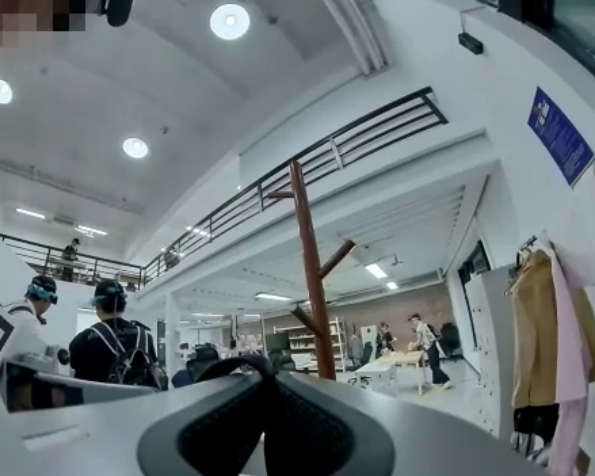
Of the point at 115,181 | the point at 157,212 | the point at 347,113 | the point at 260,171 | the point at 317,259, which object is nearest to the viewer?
the point at 317,259

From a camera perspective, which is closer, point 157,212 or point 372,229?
point 372,229

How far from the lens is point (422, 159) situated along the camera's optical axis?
185.7cm

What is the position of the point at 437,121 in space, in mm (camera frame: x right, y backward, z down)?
(1615, -2065, -1394)

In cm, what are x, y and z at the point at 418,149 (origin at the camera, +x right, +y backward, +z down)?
(117.0, -184.3, -88.2)

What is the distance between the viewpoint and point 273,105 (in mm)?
3815

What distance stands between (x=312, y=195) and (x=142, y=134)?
4.555 metres

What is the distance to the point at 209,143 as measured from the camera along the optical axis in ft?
15.205

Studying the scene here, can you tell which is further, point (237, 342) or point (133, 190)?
point (133, 190)

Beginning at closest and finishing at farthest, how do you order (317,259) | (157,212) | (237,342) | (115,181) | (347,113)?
(317,259) < (237,342) < (347,113) < (115,181) < (157,212)

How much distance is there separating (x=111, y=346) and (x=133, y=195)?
6.348 m

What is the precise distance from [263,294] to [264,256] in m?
2.085

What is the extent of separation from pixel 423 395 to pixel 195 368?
418.9 centimetres

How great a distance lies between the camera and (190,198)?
4.997m

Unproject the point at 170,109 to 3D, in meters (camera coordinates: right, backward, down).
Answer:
(-2.671, -3.734, -2.930)

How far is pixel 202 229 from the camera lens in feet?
13.285

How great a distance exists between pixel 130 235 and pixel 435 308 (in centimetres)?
1034.4

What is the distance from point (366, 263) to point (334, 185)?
1.850m

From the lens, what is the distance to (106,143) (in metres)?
3.714

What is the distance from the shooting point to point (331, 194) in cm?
228.3

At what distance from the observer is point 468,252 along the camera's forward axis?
3858mm

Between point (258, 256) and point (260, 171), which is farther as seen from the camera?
point (260, 171)

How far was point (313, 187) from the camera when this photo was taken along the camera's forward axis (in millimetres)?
2429
